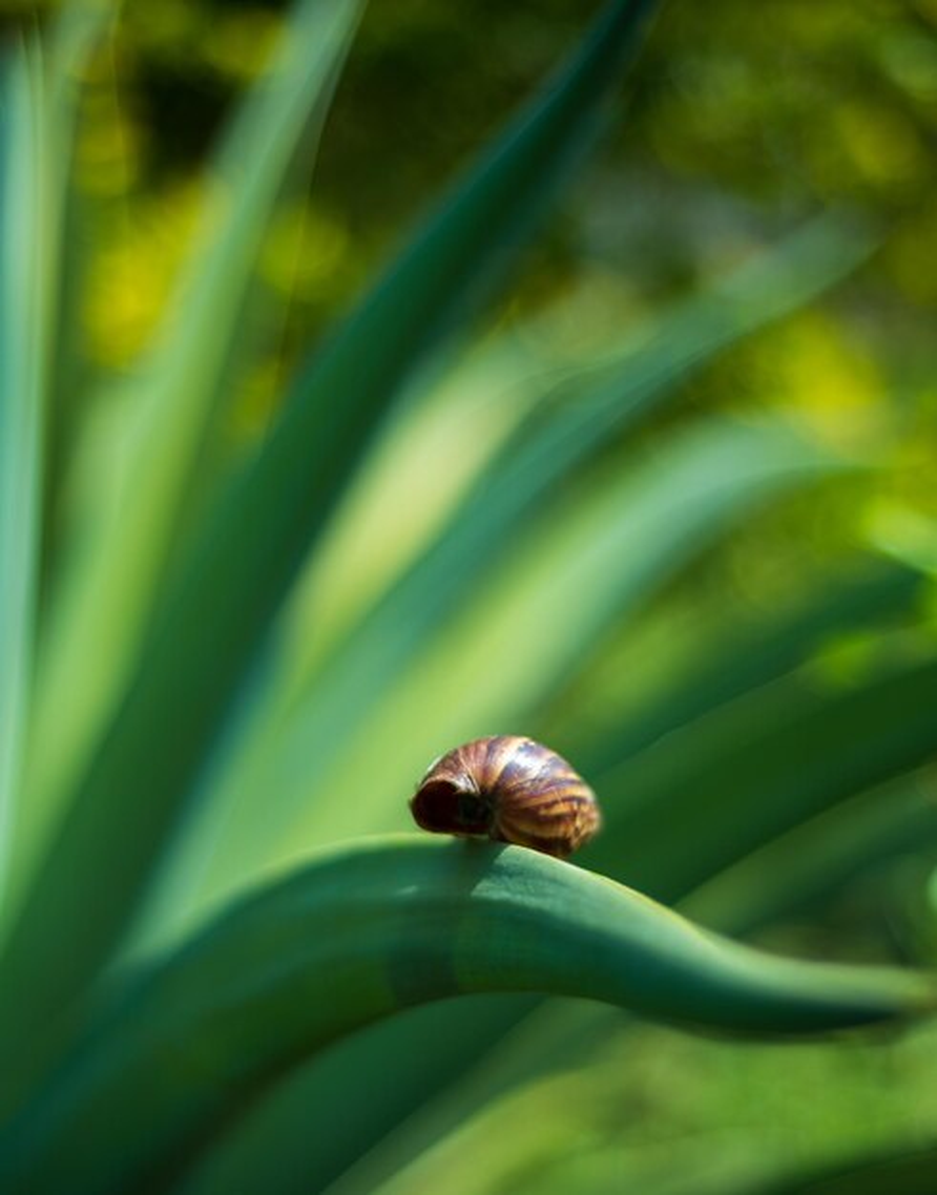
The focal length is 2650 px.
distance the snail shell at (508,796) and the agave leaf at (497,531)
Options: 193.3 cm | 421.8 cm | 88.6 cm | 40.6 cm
40.6 cm
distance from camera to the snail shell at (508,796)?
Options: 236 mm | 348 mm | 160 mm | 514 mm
514 mm
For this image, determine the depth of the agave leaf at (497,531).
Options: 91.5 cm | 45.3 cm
91.5 cm
